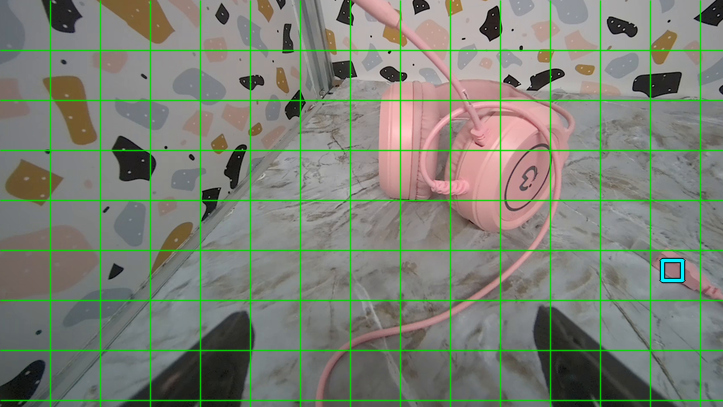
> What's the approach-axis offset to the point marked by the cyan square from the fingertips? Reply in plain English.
The approach-axis offset between the TCP and the point marked by the cyan square is 87 mm.
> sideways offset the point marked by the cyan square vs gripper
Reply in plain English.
The sideways correction needed to align the end effector with the point marked by the cyan square is 199 mm right.
